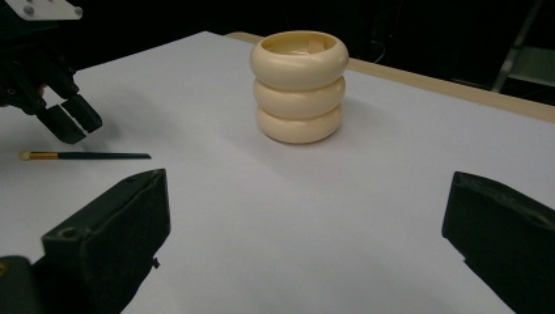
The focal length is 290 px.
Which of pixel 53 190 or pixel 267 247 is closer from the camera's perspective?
pixel 267 247

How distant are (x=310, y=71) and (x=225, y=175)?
132 mm

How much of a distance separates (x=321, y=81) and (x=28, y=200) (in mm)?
307

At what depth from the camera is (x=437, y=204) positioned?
245 mm

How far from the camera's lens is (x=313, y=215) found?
244 millimetres

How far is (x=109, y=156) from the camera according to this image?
32.1 centimetres

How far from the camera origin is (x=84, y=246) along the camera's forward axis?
0.174ft

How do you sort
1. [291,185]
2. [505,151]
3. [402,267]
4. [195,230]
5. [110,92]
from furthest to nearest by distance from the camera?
[110,92] → [505,151] → [291,185] → [195,230] → [402,267]

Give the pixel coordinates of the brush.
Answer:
[84, 156]

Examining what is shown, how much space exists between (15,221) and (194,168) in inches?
6.43

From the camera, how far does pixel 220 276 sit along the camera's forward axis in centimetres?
20.5

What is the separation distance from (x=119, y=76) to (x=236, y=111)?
267 millimetres

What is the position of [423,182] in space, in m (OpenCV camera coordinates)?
(0.138, 0.024, 0.267)

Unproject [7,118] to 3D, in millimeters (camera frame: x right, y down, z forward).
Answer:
(-389, -56, 407)

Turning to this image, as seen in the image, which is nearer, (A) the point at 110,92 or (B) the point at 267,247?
(B) the point at 267,247

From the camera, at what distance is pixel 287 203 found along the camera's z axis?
0.840ft

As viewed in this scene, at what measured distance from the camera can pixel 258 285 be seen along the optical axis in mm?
199

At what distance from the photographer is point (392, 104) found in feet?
1.25
